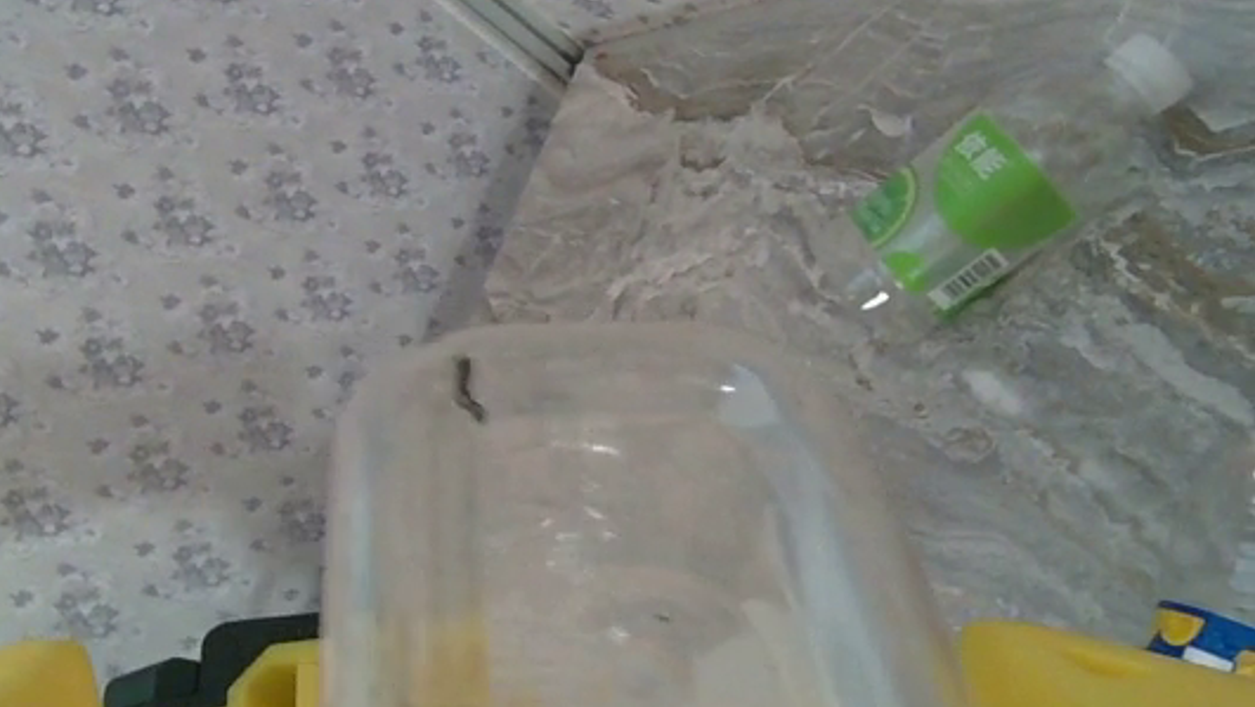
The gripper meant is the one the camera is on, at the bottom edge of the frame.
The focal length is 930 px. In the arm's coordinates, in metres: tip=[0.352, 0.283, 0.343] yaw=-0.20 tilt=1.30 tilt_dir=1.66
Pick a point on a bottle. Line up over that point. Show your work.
Bottle: at (1031, 164)
Going straight down, the gripper lands: below the picture
Offset right in the picture ≈ 0.046 m
Offset up in the picture ≈ 0.267 m
Picture right, in the arm's axes = (cos(yaw), sin(yaw)) = (cos(-0.20), sin(-0.20)) = (0.980, -0.199)
Picture up, in the arm's axes = (-sin(yaw), cos(yaw)) = (0.199, 0.980)
Move = offset right × picture right + offset up × picture up = 0.046 × (0.980, -0.199) + 0.267 × (0.199, 0.980) = (0.098, 0.253) m
Goal = tip + move = (0.352, 0.283) + (0.098, 0.253) = (0.450, 0.536) m
Distance to move = √(0.098² + 0.253²) = 0.271 m
Lined up already (within 0.02 m)? 0.271 ≥ 0.02, so no
